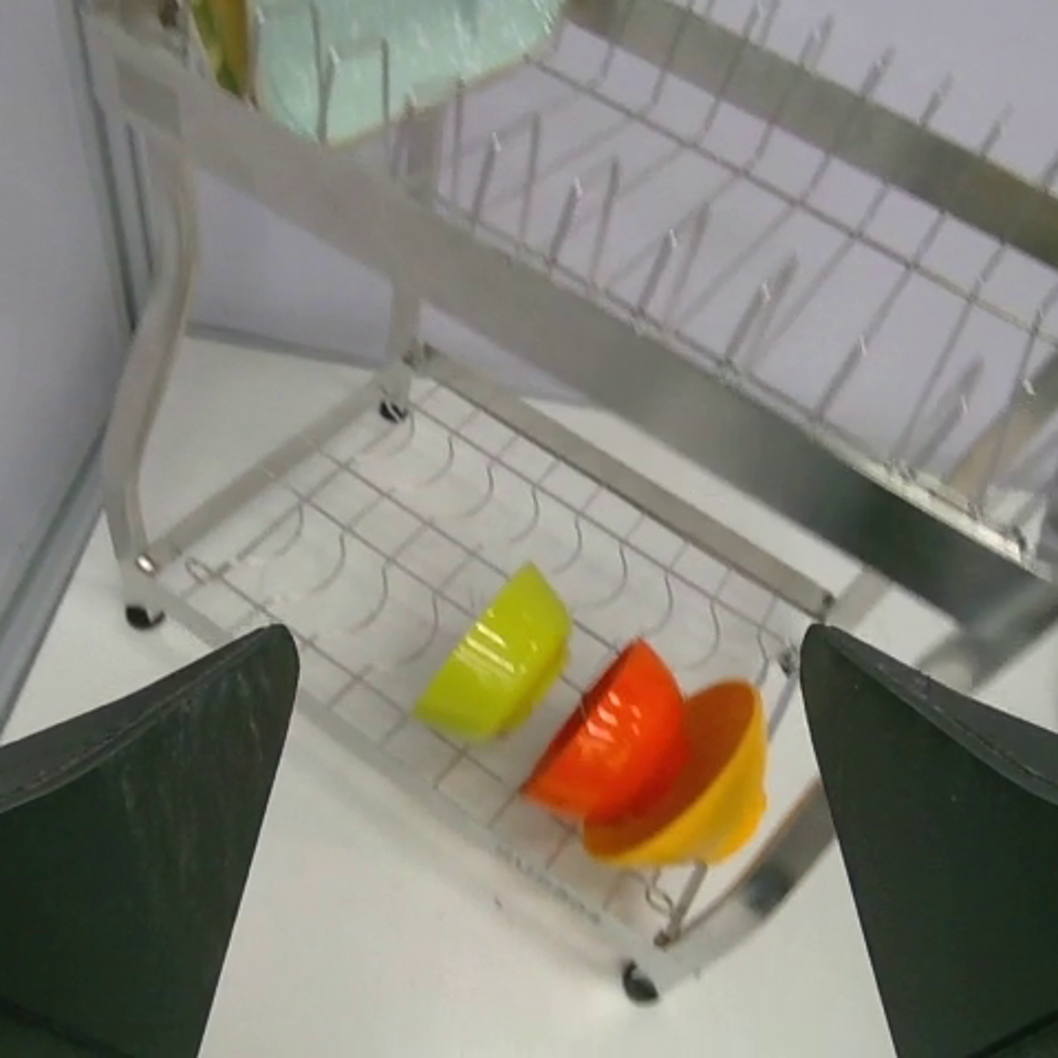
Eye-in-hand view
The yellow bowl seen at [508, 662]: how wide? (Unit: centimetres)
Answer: roughly 5.1 centimetres
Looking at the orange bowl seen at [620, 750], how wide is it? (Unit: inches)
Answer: roughly 2.4 inches
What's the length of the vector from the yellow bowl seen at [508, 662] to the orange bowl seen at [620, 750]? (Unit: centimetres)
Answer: roughly 7.2 centimetres
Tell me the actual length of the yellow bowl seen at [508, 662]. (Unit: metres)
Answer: roughly 0.090 metres
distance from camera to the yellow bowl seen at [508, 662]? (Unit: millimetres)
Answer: roughly 448 millimetres
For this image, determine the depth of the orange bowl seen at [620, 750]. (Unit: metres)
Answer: roughly 0.434 metres
